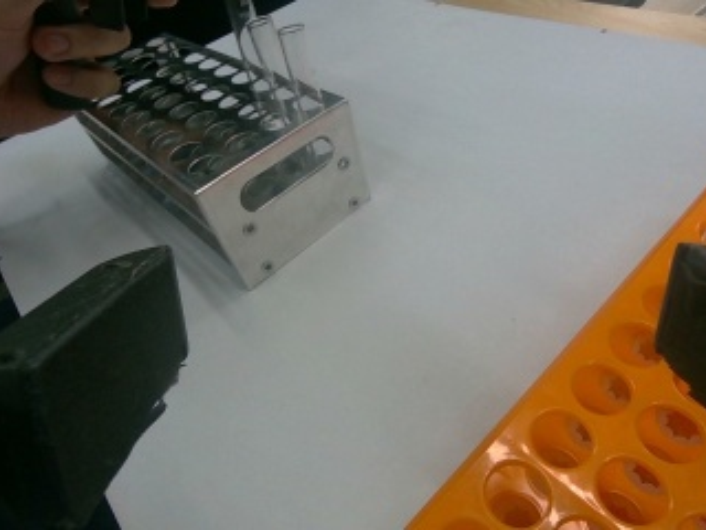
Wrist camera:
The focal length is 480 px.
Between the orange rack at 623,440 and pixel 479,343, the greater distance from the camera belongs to pixel 479,343.
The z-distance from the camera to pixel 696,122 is 11.9 inches.
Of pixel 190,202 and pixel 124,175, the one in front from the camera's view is pixel 190,202.
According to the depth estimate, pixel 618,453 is 5.3 inches from the camera.
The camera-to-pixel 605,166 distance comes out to 11.5 inches.
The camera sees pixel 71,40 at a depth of 11.1 inches.
